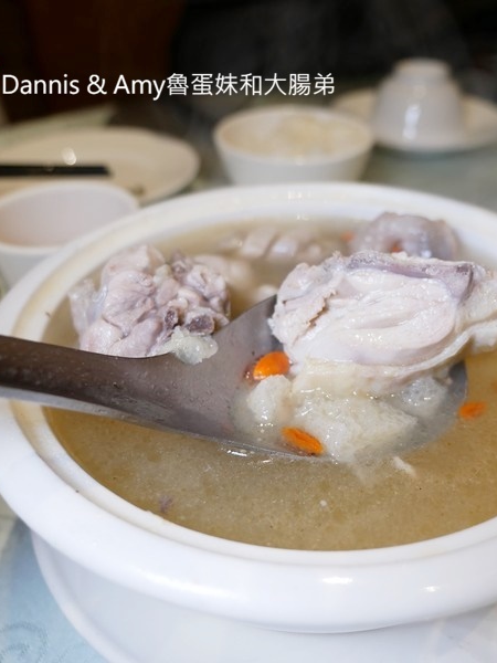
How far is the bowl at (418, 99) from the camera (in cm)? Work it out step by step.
Edges: (370, 120), (464, 120)
True size ≈ 8.9 cm
Size in pixels = 464 - 370 = 94 px
Focal length ≈ 610 px
Depth = focal length * true size / size in pixels = 610 * 8.9 / 94 = 57.8 cm
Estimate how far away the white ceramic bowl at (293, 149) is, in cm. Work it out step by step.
Edges: (215, 146), (374, 140)
True size ≈ 11.9 cm
Size in pixels = sqrt((374 - 215)^2 + (146 - 140)^2) = 159 px
Depth = focal length * true size / size in pixels = 610 * 11.9 / 159 = 45.7 cm
